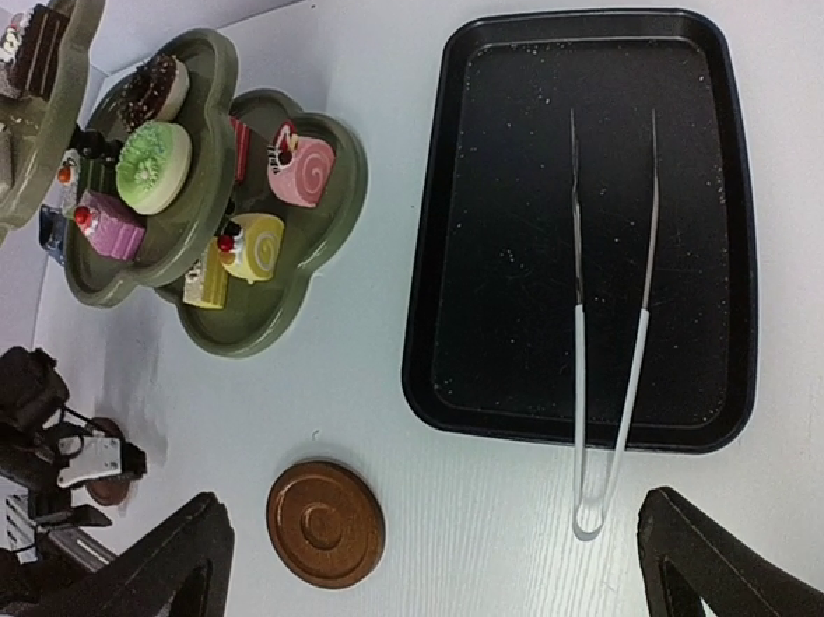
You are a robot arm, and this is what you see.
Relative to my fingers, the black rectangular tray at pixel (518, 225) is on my right.
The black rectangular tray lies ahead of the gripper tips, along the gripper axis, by 276 millimeters.
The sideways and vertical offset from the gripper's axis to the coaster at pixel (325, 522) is 89 millimeters left and 242 millimeters down.
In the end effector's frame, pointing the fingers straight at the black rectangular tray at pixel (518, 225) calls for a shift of 64 millimeters right and 32 millimeters down.
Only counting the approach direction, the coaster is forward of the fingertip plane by 167 millimeters.
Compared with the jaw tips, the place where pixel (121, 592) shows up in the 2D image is lower.
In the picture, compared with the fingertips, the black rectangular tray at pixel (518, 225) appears higher.
